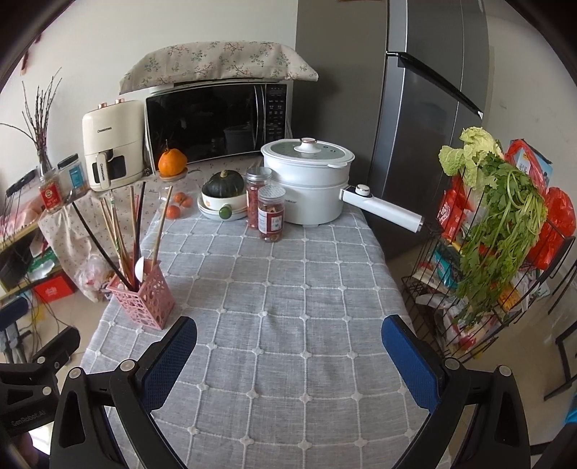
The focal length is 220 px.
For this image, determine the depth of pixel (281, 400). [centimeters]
24.8 cm.
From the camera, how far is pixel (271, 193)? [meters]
0.439 m.
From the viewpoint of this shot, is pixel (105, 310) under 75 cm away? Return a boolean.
True
